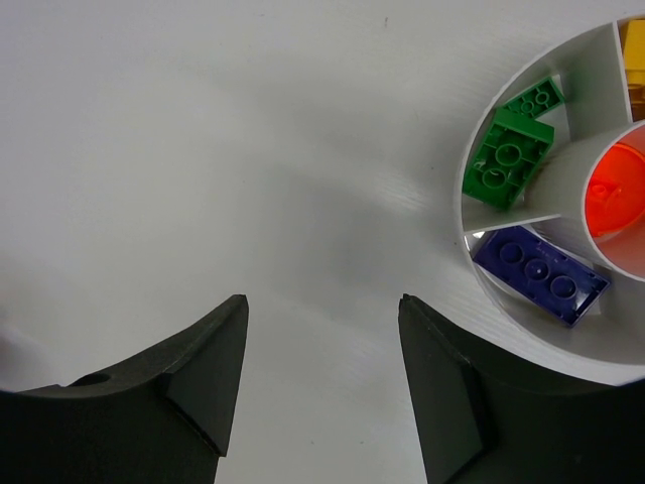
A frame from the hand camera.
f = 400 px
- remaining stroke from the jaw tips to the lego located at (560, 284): 0.044 meters
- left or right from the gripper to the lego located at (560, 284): Right
